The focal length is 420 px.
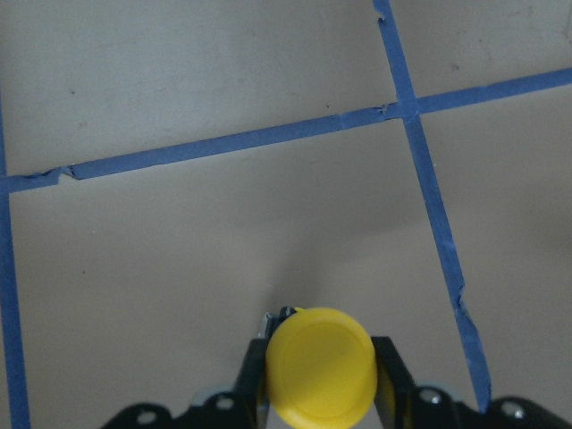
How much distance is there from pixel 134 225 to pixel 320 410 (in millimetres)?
150

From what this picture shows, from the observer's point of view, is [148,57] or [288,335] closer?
[288,335]

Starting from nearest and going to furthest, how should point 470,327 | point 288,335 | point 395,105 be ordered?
point 288,335 < point 470,327 < point 395,105

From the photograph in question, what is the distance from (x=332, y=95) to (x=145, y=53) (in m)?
0.117

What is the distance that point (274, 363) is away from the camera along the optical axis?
0.144m

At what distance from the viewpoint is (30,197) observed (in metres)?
0.240

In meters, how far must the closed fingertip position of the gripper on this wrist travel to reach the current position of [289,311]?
0.065

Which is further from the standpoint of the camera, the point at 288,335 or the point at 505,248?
the point at 505,248

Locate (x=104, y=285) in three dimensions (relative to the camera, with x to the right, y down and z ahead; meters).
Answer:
(-0.102, 0.039, 0.230)

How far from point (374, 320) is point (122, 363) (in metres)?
0.137

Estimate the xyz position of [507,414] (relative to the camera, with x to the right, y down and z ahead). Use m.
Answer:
(0.054, 0.049, 0.102)

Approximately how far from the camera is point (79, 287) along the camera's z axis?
0.756 feet

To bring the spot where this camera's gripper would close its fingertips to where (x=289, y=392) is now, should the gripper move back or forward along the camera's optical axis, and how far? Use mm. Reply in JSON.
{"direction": "back", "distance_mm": 19}

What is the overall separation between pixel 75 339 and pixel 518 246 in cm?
24.8

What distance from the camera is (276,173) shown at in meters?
0.239

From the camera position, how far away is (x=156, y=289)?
0.753 feet

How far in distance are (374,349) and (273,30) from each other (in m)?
0.196

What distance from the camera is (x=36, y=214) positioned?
23.8 centimetres

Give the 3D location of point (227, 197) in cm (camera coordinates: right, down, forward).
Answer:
(-3.4, -1.0, 23.7)

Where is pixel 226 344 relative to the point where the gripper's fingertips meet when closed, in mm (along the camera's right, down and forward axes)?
(-45, 12, 64)

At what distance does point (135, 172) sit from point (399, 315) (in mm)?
169

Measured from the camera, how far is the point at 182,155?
24.2cm

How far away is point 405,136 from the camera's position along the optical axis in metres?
0.241

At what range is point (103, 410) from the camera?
0.720 feet

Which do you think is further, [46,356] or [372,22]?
[372,22]

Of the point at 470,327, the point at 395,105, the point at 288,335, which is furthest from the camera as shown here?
the point at 395,105

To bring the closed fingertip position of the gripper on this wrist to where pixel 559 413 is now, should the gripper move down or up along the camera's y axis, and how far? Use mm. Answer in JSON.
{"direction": "down", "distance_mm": 46}
